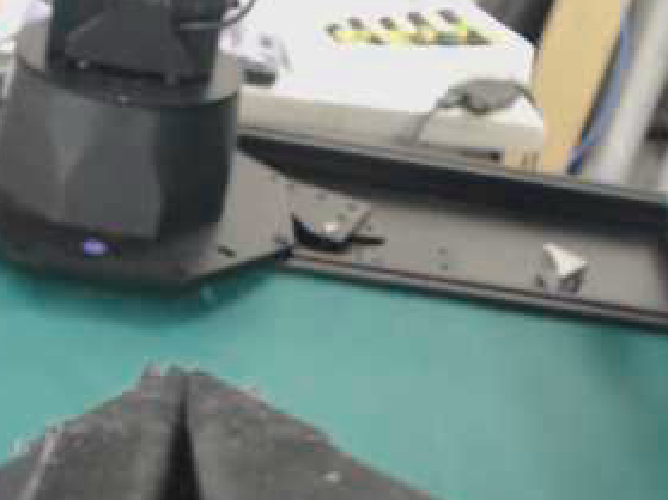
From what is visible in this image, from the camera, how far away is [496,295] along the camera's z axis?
84.4 cm

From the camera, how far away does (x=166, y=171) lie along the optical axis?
734 mm

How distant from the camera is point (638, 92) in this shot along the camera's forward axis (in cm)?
269.4

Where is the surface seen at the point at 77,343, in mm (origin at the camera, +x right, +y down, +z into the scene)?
(-118, 43, 710)

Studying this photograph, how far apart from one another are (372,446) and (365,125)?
0.42 meters

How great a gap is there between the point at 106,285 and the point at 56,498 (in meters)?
0.66

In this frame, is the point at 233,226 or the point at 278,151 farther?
the point at 278,151

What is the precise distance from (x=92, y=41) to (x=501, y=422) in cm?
25.8

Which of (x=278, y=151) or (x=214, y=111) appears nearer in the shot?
(x=214, y=111)

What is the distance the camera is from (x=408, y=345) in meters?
0.78

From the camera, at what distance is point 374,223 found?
898 mm

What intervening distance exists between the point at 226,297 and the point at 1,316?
12.1 cm

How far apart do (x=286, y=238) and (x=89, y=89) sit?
155mm

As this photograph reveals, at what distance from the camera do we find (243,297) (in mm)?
786

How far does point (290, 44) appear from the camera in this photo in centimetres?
114.7

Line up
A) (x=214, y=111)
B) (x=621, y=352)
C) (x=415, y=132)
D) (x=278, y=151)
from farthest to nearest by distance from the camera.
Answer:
(x=415, y=132) → (x=278, y=151) → (x=621, y=352) → (x=214, y=111)

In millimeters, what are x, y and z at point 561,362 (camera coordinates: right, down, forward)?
(115, 57, 801)

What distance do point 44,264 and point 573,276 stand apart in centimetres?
30.5

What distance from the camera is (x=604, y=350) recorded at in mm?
822

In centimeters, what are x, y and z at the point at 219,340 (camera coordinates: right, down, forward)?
(-5.5, 4.3, 74.2)

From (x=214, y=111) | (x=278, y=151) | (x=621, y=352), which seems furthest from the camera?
(x=278, y=151)

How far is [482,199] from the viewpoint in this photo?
0.95m

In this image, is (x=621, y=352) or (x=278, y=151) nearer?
(x=621, y=352)
